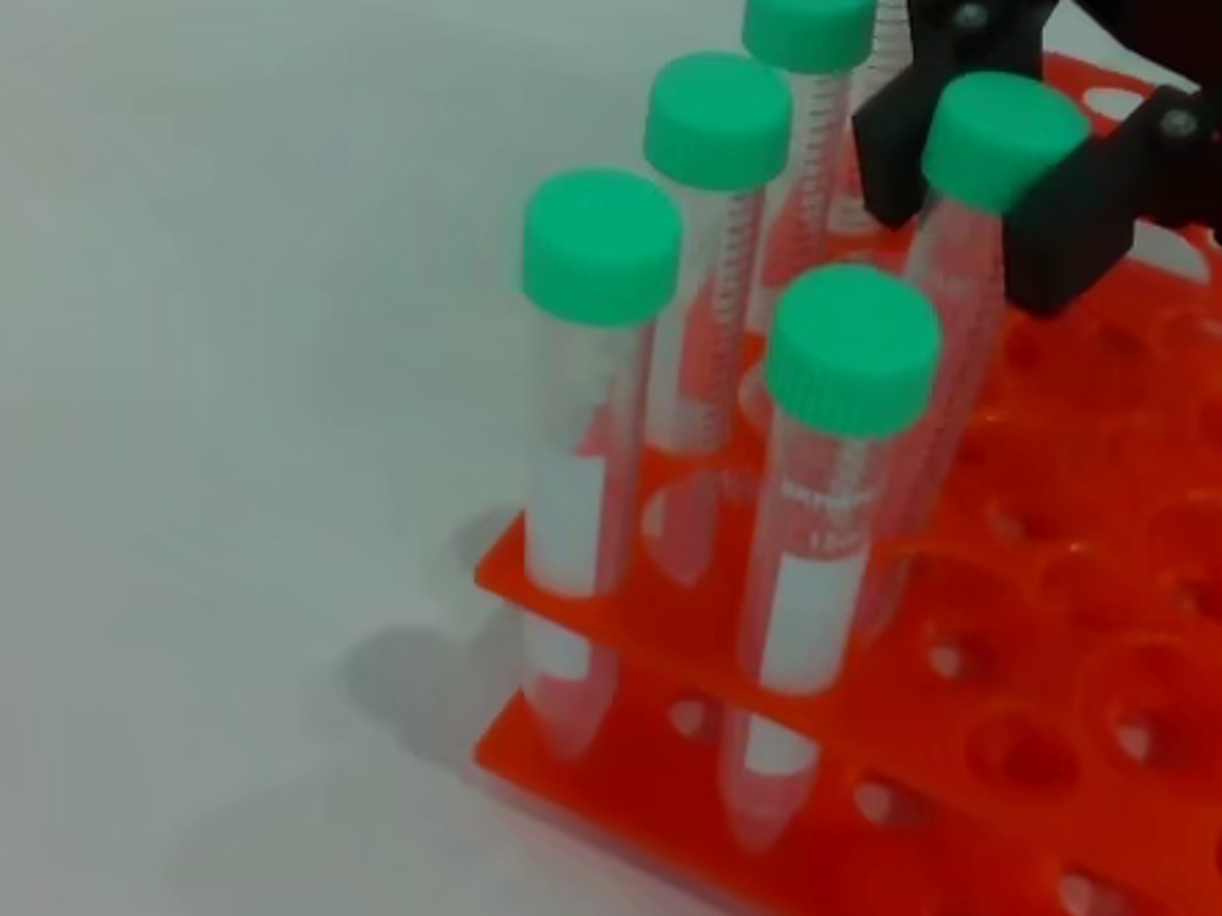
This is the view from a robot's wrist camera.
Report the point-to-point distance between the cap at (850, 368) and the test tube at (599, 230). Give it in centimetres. I get 3.7 centimeters.
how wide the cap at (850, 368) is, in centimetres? Around 2.0 centimeters, I'd say.
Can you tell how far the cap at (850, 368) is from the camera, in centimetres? I'd say 19.5 centimeters.
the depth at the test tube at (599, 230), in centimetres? I'd say 20.9 centimeters.
